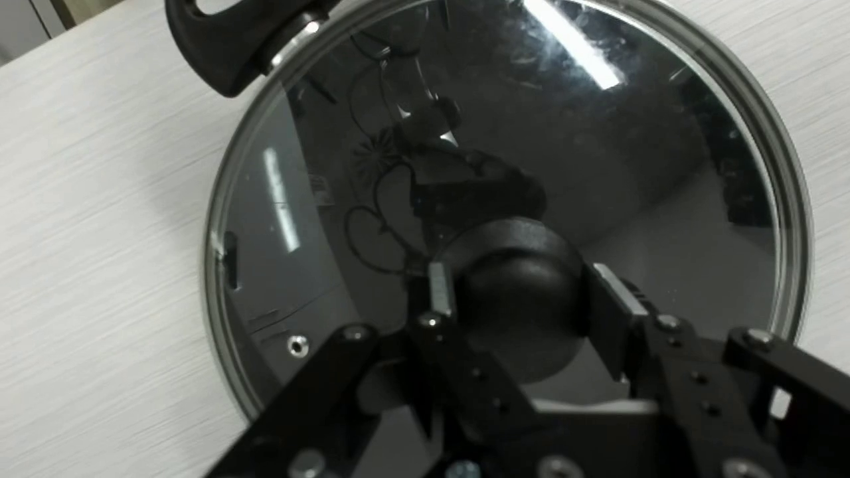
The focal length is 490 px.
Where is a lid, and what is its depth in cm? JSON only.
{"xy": [449, 115], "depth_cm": 20.2}
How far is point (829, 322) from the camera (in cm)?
31.9
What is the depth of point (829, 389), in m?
0.101
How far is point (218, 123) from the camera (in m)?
0.320
